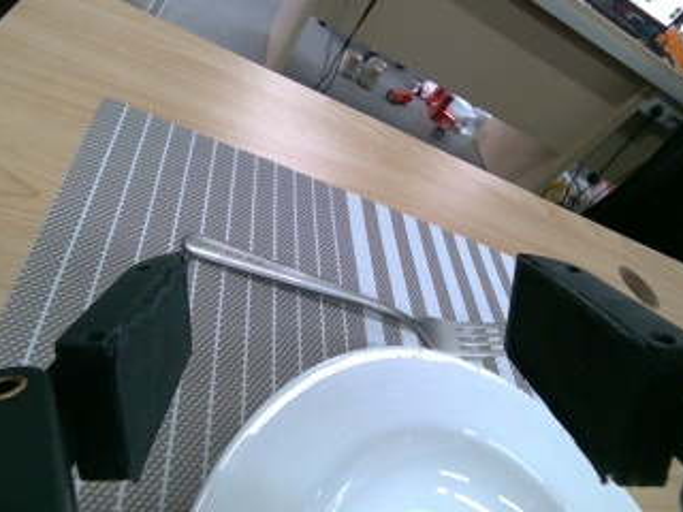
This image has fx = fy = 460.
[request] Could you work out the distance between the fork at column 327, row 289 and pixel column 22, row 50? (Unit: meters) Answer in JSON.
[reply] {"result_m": 0.207}
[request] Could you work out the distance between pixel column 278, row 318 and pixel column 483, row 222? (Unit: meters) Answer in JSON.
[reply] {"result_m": 0.228}
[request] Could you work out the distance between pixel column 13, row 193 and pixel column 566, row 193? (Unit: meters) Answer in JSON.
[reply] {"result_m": 2.408}
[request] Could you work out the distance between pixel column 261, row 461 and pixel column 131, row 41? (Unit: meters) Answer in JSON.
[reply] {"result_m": 0.278}
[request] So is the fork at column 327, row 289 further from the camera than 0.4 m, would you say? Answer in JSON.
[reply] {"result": false}
